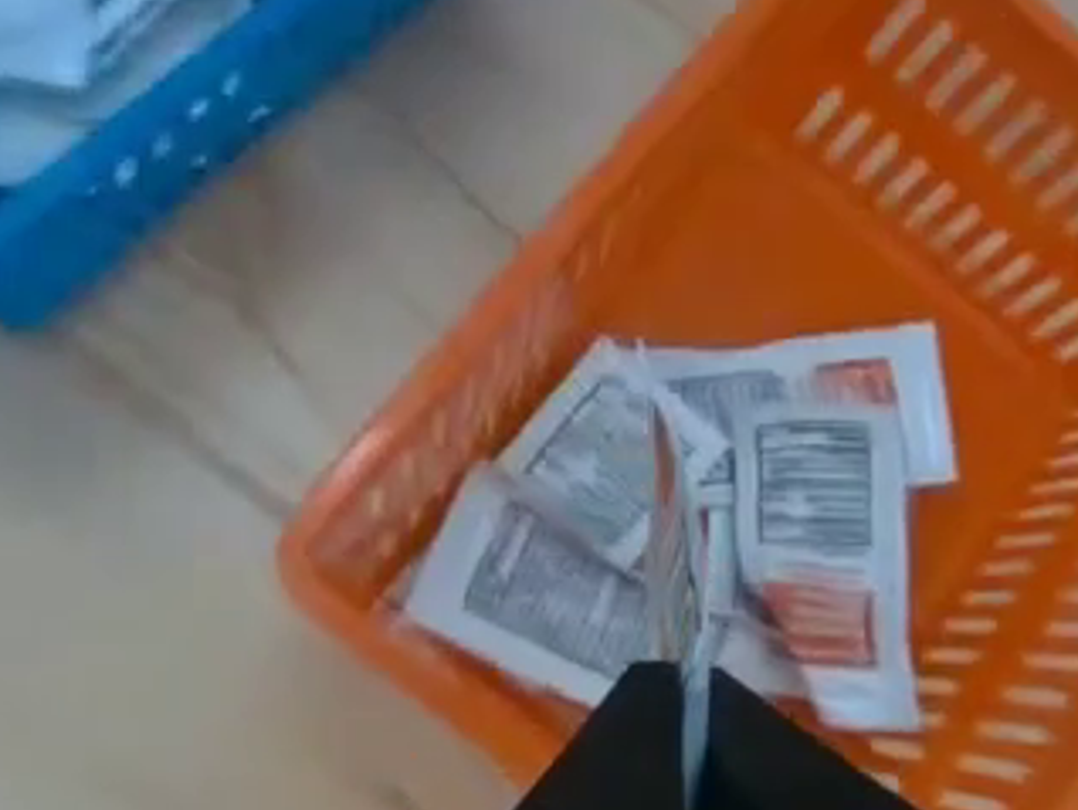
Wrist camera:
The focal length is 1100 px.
If one sentence says the orange tray at 893,164 is not left of centre and another says the orange tray at 893,164 is not right of centre, which sentence is wrong, the first or the second?
The second
After spinning the image a full circle, would the orange tray at 893,164 lie right or left of centre?
Right
Would the white printed packet at 818,503 appear on the right or left if this photo were shown mirrored?
Left
